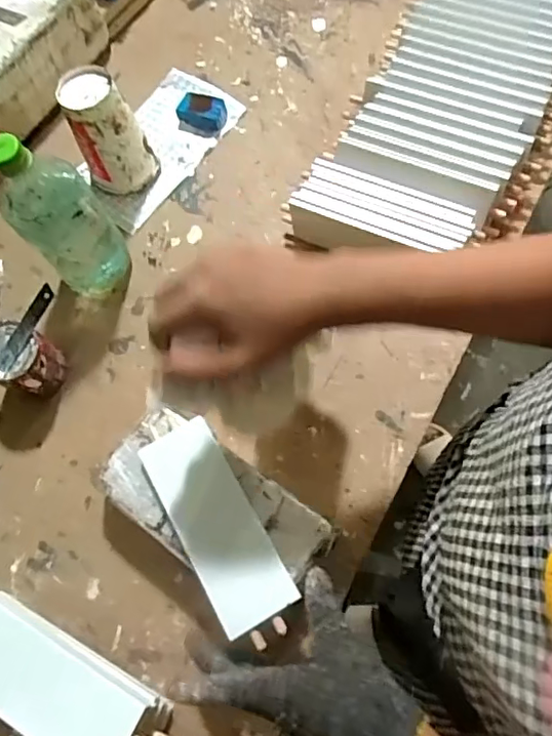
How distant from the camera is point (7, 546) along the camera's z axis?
573 millimetres

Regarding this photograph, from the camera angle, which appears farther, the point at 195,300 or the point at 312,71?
the point at 312,71

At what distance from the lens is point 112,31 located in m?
0.817

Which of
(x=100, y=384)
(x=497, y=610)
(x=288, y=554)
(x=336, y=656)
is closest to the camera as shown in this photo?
(x=497, y=610)

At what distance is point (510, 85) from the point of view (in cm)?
64.8

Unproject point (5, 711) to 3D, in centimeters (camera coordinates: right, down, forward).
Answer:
(-21.1, 26.8, 44.8)

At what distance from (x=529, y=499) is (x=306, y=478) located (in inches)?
11.86

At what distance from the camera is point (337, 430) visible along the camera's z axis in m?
0.576

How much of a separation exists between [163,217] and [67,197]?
166 millimetres

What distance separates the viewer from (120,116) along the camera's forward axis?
630mm

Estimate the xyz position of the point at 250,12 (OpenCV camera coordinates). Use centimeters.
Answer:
(-3.7, -51.8, 83.8)

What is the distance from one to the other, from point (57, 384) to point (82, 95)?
1.034 feet

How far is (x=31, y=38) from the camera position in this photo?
70.0 cm

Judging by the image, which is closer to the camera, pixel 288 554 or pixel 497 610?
pixel 497 610

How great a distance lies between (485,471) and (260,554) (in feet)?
0.676

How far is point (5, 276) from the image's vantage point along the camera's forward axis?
2.282 ft

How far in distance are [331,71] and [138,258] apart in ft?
1.190

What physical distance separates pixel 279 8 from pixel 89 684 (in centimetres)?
86.9

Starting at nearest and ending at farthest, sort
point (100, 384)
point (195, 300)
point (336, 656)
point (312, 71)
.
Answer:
point (195, 300), point (336, 656), point (100, 384), point (312, 71)

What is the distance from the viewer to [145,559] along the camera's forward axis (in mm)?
557

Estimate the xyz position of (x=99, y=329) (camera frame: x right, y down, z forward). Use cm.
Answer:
(-20.2, -4.4, 65.8)

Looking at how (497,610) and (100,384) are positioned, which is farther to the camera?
(100,384)

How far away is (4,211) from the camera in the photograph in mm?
542
